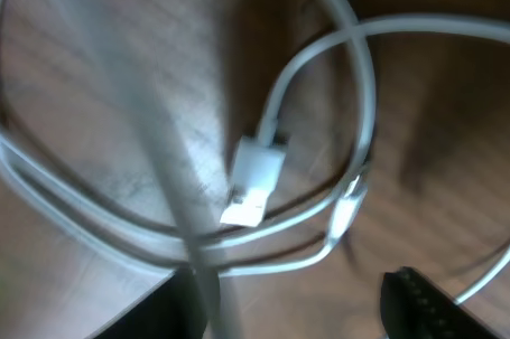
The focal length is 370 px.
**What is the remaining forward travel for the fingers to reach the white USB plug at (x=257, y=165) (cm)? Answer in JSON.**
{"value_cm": 2.4}

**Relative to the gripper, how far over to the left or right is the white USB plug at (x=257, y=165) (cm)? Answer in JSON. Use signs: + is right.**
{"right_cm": -1.1}

